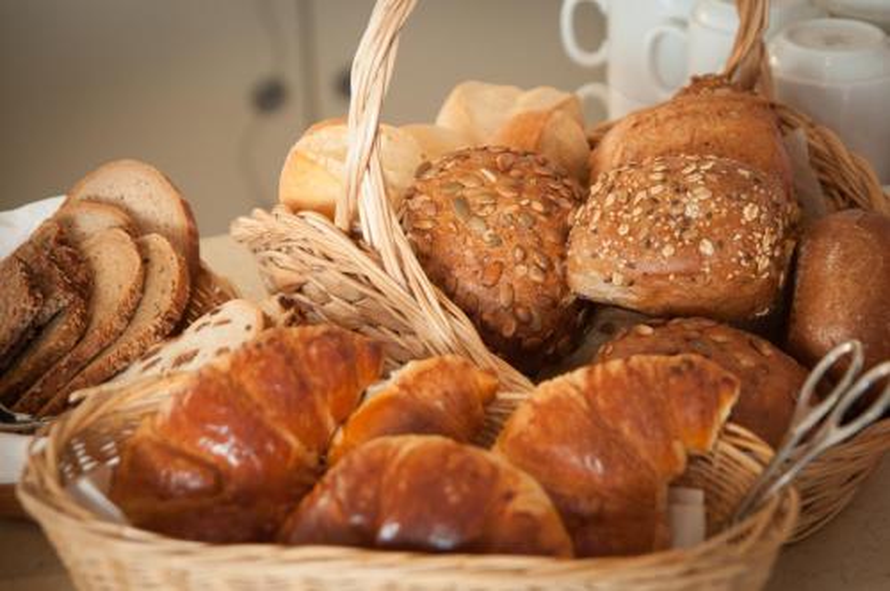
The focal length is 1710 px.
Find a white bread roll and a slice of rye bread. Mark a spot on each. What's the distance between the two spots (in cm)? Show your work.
White bread roll: at (328, 166), depth ≈ 78.7 cm
Slice of rye bread: at (102, 310), depth ≈ 78.6 cm
Gap in the image plane ≈ 12.3 cm
Depth gap = 78.7 - 78.6 = 0.1 cm
Total distance = √(gap in the image plane² + depth gap²) = √(12.3² + 0.1²) = 12.3 cm
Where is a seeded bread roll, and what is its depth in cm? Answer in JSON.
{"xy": [684, 239], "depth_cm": 69.7}
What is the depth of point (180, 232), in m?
0.84
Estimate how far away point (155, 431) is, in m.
0.59
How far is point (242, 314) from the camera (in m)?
0.73
